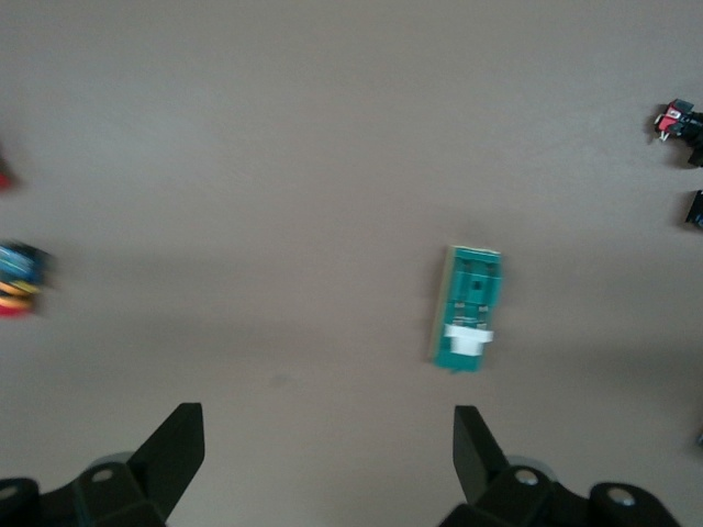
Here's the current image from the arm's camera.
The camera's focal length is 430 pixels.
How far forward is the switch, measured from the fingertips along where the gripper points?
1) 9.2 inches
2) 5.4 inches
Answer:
1
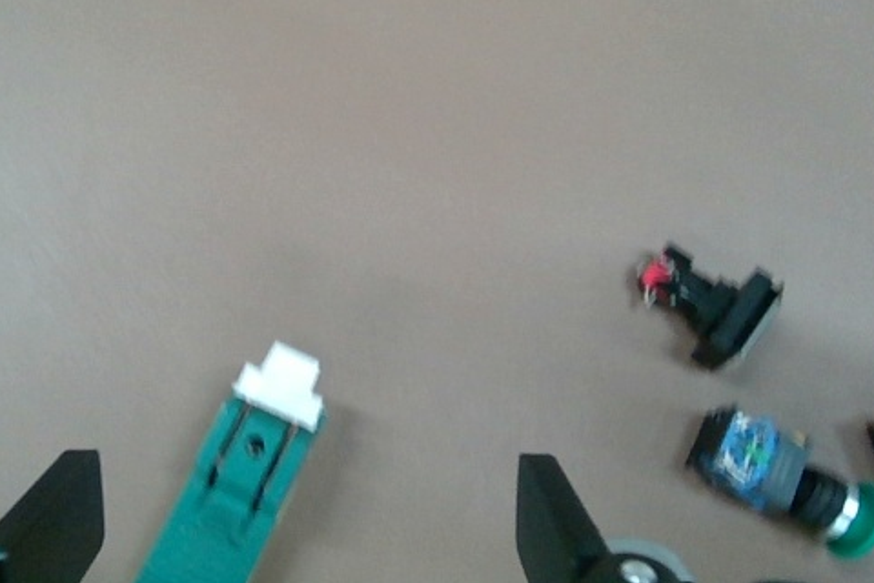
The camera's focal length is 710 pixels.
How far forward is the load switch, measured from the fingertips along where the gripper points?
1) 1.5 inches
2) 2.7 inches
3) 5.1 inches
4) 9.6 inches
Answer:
3
